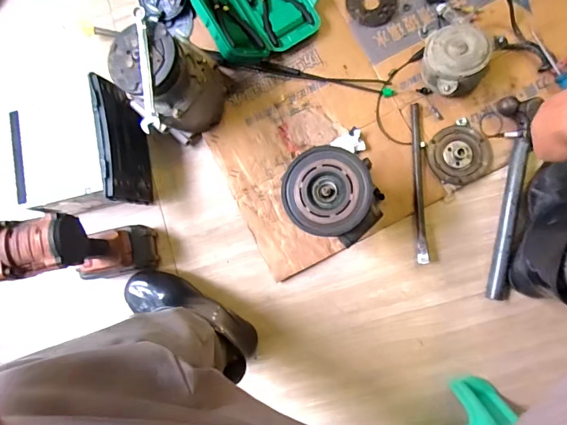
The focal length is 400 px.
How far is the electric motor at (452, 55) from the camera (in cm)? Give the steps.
Endpoints: (457, 22), (457, 96)
Physical size ≈ 12.1 cm
Size in pixels = 96 - 22 = 74 px
Distance = focal length × physical size / size in pixels = 400 × 12.1 / 74 = 65.4 cm
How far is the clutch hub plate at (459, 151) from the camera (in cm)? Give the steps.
Endpoints: (426, 155), (492, 155)
Physical size ≈ 11.1 cm
Size in pixels = 492 - 426 = 66 px
Distance = focal length × physical size / size in pixels = 400 × 11.1 / 66 = 67.3 cm
